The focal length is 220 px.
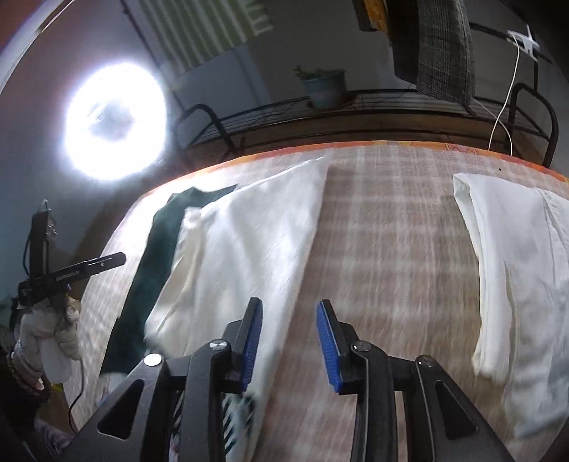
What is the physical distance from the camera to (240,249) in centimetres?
23.7

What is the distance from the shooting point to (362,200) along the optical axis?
0.729 ft

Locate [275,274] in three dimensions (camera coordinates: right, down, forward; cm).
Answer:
(-1.0, 2.6, 20.3)

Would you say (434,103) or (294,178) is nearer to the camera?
(294,178)

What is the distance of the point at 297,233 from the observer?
0.221 meters

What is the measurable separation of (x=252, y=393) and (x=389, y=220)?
0.647ft

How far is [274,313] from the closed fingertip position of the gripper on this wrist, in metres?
0.054

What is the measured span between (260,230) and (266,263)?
46 millimetres

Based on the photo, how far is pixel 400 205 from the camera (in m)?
0.203

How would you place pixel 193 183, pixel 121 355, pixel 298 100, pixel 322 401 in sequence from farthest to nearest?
pixel 298 100, pixel 193 183, pixel 121 355, pixel 322 401

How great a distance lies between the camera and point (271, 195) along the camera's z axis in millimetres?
270

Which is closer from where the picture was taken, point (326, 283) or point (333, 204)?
point (326, 283)

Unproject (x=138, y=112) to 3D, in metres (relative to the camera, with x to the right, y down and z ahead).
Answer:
(-0.327, -0.295, 0.340)

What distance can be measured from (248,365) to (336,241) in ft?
0.501

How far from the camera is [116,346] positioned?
0.216 metres

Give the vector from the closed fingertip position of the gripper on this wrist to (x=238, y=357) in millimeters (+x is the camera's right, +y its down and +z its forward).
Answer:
(-19, 5, -56)

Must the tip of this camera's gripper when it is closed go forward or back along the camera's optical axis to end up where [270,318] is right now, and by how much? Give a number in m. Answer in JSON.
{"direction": "forward", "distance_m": 0.048}

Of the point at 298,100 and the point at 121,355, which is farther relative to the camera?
the point at 298,100

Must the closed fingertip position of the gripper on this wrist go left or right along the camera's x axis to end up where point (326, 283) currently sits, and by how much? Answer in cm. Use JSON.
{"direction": "right", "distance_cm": 3.4}

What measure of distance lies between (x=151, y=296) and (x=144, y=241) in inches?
6.80

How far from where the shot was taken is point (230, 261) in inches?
9.15

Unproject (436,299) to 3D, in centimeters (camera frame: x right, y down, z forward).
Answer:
(12.0, 4.3, 14.1)

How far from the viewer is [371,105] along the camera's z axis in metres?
0.568

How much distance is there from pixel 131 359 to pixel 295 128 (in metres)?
0.767

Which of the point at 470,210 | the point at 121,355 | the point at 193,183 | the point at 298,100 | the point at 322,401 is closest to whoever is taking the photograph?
the point at 322,401

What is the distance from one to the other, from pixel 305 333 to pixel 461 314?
0.129 metres

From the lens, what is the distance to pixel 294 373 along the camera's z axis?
5.83 inches
